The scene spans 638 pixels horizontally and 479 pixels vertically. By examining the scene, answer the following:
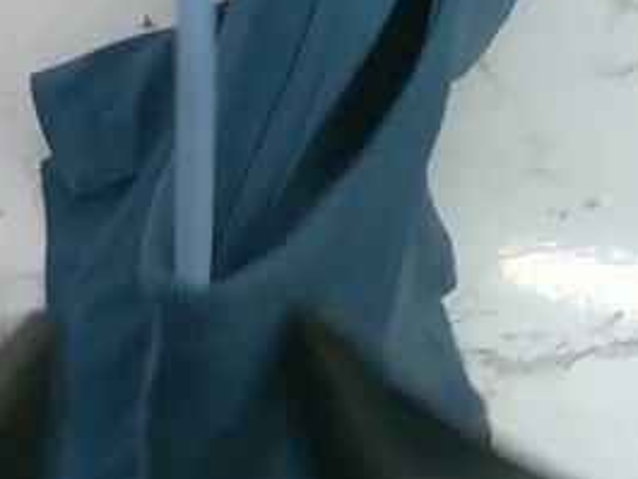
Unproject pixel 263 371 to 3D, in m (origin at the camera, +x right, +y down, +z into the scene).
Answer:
(-0.008, 0.019, 0.134)

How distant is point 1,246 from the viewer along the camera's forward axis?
1.696 ft

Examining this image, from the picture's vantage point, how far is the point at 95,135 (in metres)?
0.51

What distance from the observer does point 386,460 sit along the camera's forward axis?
0.09 metres

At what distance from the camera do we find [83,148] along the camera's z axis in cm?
50.4

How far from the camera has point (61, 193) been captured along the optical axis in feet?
1.67

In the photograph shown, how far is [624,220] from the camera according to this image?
0.48 meters

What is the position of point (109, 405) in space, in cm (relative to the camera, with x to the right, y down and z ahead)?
(-10.5, 8.3, 46.6)

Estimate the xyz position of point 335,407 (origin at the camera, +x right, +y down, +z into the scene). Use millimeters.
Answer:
(2, 18, 104)

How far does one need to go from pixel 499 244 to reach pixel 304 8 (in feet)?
1.14

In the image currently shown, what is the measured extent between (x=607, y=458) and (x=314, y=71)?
1.160ft

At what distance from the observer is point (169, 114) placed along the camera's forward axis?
0.51 m

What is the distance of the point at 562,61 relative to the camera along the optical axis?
50.5 cm

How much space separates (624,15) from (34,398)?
461 mm

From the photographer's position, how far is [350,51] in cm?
16.0

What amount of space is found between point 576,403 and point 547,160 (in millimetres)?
120
